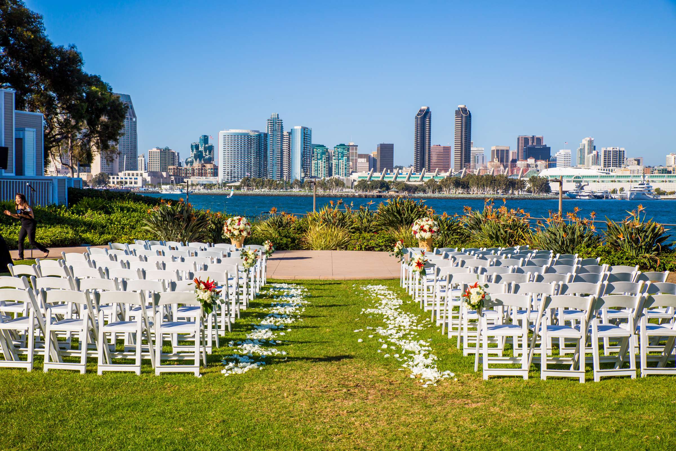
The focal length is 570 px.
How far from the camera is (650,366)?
6.43 meters

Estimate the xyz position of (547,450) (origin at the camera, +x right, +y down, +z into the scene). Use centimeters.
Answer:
(157, 169, 426)

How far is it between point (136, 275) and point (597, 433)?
5.69 metres

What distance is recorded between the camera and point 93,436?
4395 millimetres

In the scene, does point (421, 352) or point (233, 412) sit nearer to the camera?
point (233, 412)

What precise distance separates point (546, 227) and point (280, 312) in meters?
10.8

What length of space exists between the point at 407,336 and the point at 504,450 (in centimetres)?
359

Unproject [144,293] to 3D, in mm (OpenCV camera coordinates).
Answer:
(-2024, 707, 5914)

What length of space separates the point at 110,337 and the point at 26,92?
3181 centimetres

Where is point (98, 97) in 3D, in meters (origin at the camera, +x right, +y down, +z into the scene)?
(-15.01, -8.00, 35.50)

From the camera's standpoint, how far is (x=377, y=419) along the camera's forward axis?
4855mm

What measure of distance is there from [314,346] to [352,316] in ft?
6.45

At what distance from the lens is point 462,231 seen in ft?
63.1

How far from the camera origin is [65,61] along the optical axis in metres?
33.8

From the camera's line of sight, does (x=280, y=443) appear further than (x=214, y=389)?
No

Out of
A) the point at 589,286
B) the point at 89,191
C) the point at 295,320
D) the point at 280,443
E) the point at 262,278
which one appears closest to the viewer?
the point at 280,443

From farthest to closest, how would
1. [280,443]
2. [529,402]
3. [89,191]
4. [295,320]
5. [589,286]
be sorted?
[89,191]
[295,320]
[589,286]
[529,402]
[280,443]

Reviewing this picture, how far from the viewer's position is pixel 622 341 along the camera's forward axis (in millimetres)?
6152

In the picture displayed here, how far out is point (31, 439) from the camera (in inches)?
170

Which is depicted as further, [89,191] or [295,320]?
[89,191]

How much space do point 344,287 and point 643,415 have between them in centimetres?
753

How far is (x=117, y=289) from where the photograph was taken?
6523 millimetres

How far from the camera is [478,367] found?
20.9 feet
